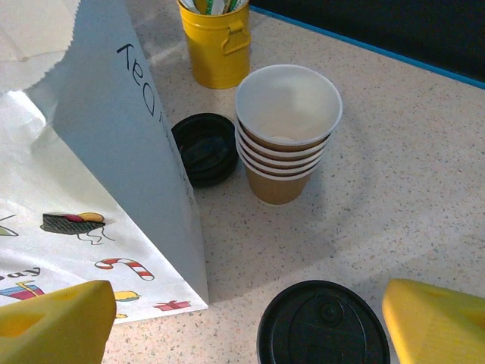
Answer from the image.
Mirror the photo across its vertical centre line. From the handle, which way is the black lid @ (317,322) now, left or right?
left
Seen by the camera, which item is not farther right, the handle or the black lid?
the handle
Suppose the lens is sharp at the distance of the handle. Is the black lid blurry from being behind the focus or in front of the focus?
in front of the focus
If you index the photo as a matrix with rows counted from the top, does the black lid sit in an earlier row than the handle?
no
